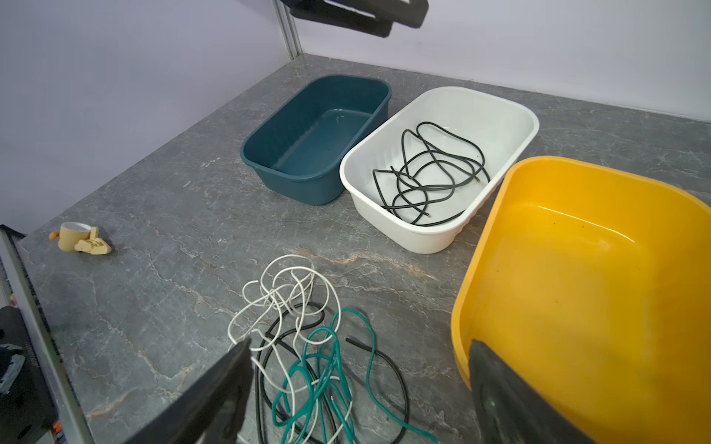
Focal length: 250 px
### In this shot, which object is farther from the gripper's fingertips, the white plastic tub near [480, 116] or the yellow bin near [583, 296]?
white plastic tub

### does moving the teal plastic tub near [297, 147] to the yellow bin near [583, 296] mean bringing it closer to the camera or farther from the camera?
closer

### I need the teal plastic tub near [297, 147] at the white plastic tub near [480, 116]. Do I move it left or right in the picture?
right

